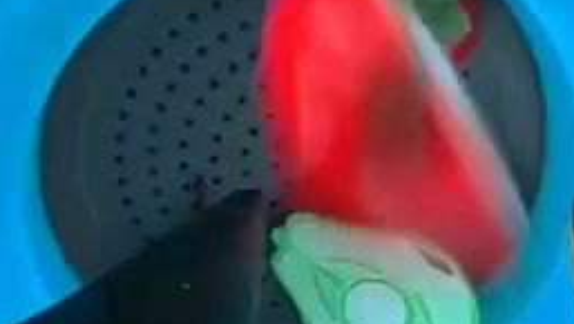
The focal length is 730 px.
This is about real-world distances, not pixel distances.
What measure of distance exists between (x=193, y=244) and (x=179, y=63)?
0.113 m

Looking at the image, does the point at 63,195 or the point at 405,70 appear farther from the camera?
the point at 63,195

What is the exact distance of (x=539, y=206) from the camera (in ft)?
0.685

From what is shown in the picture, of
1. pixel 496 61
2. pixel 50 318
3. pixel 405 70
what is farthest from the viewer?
pixel 496 61

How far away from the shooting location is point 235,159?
0.208m

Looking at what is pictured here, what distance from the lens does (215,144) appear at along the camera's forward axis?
205 mm

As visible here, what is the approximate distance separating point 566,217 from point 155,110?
11.7 cm

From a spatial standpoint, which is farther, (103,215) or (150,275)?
(103,215)

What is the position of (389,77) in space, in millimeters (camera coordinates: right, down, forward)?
(25, -20, 170)

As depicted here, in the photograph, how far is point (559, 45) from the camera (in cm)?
17.2

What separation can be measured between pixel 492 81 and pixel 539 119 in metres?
0.019

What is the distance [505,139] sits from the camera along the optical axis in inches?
8.07

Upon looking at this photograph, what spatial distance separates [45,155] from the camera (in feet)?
0.620

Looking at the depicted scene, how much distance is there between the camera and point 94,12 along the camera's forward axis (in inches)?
5.99

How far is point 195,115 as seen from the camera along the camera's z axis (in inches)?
7.87

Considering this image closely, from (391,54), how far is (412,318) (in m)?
0.071

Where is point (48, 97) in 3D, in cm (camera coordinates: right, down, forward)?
(-5.8, -1.6, 18.1)
